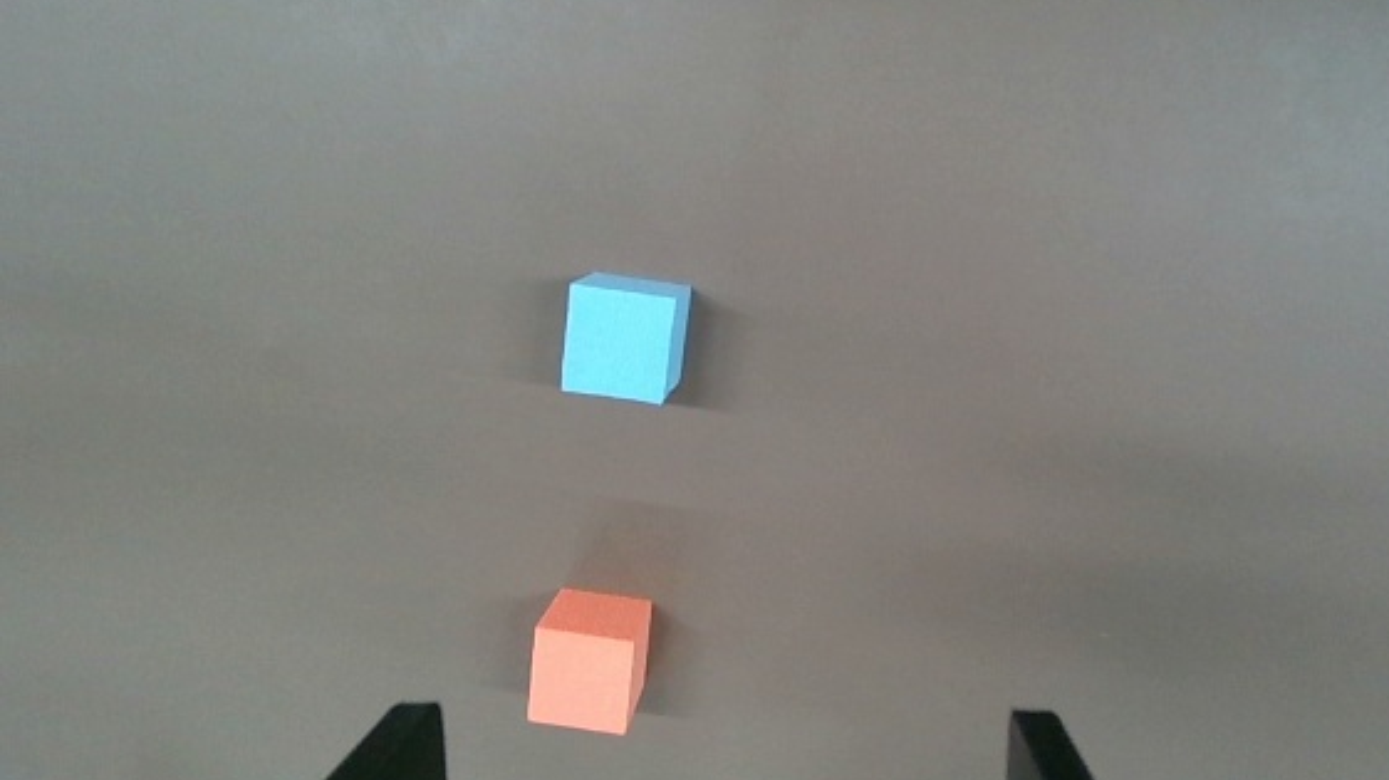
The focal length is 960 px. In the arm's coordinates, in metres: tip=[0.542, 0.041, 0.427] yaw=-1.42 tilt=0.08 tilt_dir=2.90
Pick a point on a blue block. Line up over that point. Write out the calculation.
Blue block: at (625, 318)
Where the gripper would land: (795, 347)
Offset right in the picture ≈ -0.091 m
Offset up in the picture ≈ 0.027 m
Picture right, in the arm's axes = (cos(yaw), sin(yaw)) = (cos(-1.42), sin(-1.42)) = (0.150, -0.989)
Picture up, in the arm's axes = (-sin(yaw), cos(yaw)) = (0.989, 0.150)
Move = offset right × picture right + offset up × picture up = -0.091 × (0.150, -0.989) + 0.027 × (0.989, 0.150) = (0.013, 0.094) m
New position = tip + move = (0.542, 0.041) + (0.013, 0.094) = (0.555, 0.135) m
Distance to move = √(0.013² + 0.094²) = 0.095 m
Lined up already (within 0.02 m)? 0.095 ≥ 0.02, so no
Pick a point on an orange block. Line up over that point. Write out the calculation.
Orange block: at (590, 637)
Where the gripper would land: (795, 347)
Offset right in the picture ≈ -0.123 m
Offset up in the picture ≈ -0.166 m
Picture right, in the arm's axes = (cos(yaw), sin(yaw)) = (cos(-1.42), sin(-1.42)) = (0.150, -0.989)
Picture up, in the arm's axes = (-sin(yaw), cos(yaw)) = (0.989, 0.150)
Move = offset right × picture right + offset up × picture up = -0.123 × (0.150, -0.989) + (-0.166) × (0.989, 0.150) = (-0.183, 0.097) m
New position = tip + move = (0.542, 0.041) + (-0.183, 0.097) = (0.359, 0.138) m
Distance to move = √((-0.183)² + 0.097²) = 0.207 m
Lined up already (within 0.02 m)? 0.207 ≥ 0.02, so no
